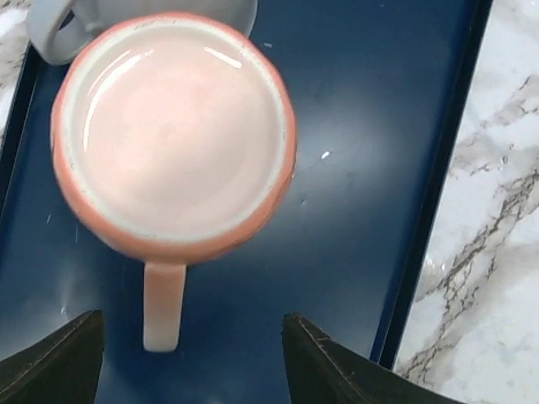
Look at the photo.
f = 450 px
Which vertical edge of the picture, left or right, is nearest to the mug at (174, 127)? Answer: Left
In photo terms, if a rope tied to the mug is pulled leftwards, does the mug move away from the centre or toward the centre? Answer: Away from the centre
